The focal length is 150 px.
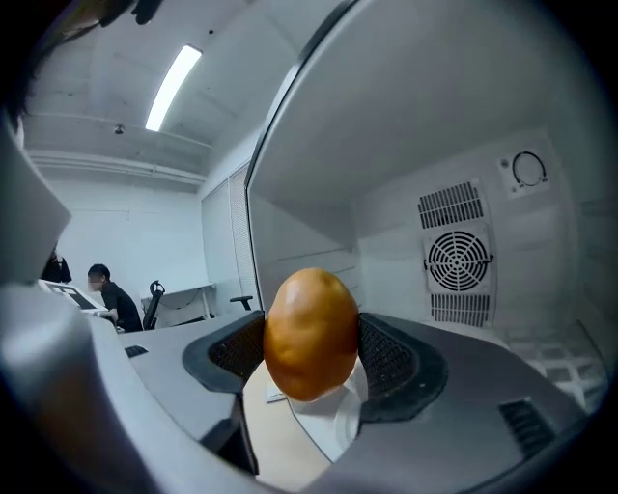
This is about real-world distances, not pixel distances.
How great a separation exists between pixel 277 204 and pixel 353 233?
0.156m

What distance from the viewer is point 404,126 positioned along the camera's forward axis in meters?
0.091

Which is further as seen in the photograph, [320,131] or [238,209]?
[238,209]

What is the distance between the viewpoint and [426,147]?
0.112 meters

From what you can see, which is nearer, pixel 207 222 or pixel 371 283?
pixel 371 283

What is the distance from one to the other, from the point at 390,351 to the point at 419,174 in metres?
0.212

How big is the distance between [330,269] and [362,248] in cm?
8.0

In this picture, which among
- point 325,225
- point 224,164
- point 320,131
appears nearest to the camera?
point 320,131

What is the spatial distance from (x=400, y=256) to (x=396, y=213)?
0.069 metres

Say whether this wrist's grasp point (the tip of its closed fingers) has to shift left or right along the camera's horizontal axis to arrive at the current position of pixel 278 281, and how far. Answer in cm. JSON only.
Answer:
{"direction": "left", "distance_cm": 3.8}

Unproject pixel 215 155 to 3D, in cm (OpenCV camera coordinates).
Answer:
(-175.6, -165.1, 218.9)

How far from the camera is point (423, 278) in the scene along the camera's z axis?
184 mm

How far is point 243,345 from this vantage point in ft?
0.210

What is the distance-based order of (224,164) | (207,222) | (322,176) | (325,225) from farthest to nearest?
(207,222), (224,164), (325,225), (322,176)

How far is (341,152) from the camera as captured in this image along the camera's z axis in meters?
0.129

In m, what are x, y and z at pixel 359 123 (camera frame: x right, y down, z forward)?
(0.039, -0.096, 0.092)

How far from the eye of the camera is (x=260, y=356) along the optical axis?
7.8 centimetres

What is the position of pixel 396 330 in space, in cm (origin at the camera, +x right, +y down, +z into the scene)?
(4.3, 4.3, 6.0)

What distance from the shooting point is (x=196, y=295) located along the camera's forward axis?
2286mm

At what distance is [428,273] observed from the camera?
0.176m

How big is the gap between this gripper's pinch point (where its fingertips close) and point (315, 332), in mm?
32

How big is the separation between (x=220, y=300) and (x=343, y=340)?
2828mm

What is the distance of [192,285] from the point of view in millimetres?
2178

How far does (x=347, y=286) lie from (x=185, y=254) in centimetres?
303.1

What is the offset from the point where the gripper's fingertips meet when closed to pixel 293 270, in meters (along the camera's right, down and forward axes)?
(-0.019, -0.014, 0.107)

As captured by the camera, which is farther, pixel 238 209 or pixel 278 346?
pixel 238 209

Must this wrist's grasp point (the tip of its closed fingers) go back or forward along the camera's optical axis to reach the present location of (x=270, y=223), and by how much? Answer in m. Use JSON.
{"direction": "forward", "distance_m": 0.099}
